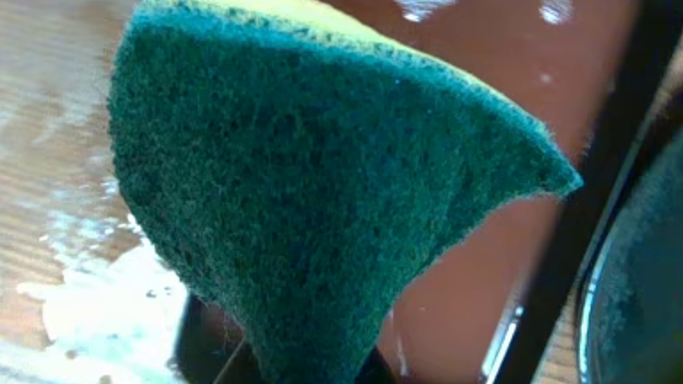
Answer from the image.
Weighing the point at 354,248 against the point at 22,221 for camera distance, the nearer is the point at 354,248.
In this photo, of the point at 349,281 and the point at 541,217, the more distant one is the point at 541,217.
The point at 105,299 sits 13 inches from the camera.
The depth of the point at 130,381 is 14 inches.
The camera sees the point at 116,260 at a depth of 13 inches.
